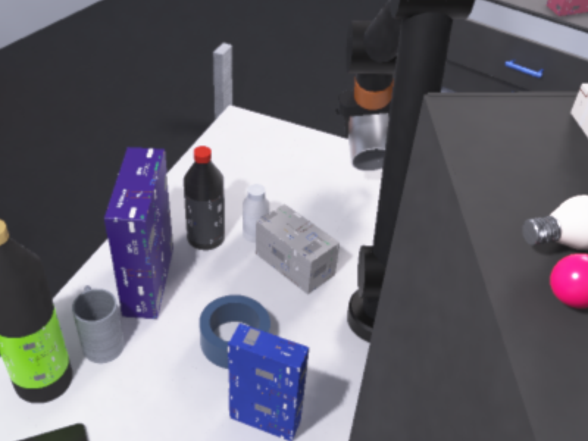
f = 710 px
[request] Can you tell me whether the bottle located at column 253, row 210 or the mug located at column 102, row 332 is closer to the camera?
[reply] the mug
[request] What depth does the camera see point column 503, row 105 at? A rough figure will do. Don't use digits.
[reply] sixty centimetres
[request] what is distance of point column 218, row 224 to the camera
A rough figure will do. Don't use digits.
[reply] one hundred twenty-one centimetres
